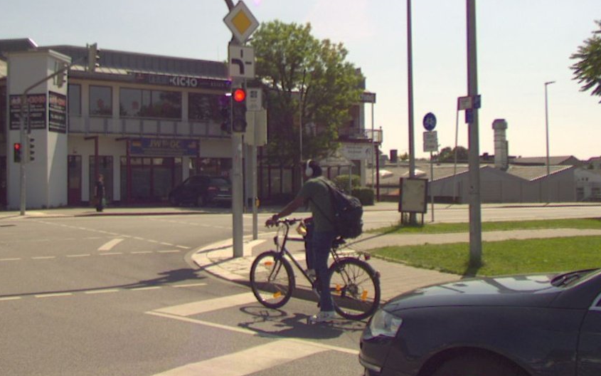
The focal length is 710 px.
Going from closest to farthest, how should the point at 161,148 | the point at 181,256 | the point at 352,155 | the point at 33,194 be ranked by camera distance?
the point at 181,256, the point at 33,194, the point at 161,148, the point at 352,155

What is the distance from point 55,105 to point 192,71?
11.2 m

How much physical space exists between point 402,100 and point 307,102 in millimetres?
17266

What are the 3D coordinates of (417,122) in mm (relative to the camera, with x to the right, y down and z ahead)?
(3772, -2114, 24392)

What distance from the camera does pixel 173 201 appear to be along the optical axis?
40.2m

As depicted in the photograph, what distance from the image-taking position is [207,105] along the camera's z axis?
51.7 metres

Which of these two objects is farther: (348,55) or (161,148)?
(348,55)

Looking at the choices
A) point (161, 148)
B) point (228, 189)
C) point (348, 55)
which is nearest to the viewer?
point (228, 189)

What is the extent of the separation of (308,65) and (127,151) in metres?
12.1

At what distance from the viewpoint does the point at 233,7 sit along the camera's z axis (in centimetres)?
1288

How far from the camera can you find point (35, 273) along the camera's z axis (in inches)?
423

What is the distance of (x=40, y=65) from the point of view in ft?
110

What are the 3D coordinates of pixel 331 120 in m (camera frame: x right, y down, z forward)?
(1.79, -3.98, 44.04)

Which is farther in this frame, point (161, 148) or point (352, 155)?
point (352, 155)

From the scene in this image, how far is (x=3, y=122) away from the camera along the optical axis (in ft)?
127

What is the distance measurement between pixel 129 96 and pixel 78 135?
944 cm

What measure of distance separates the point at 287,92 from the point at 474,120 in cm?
3576

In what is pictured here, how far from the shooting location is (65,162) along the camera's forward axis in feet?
118

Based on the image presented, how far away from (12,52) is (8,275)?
104 feet

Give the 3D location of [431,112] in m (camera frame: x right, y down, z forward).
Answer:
(4.20, -2.41, 24.22)

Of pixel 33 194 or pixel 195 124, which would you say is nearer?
pixel 33 194

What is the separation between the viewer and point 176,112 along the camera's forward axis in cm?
5035

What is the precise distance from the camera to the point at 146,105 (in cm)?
4868
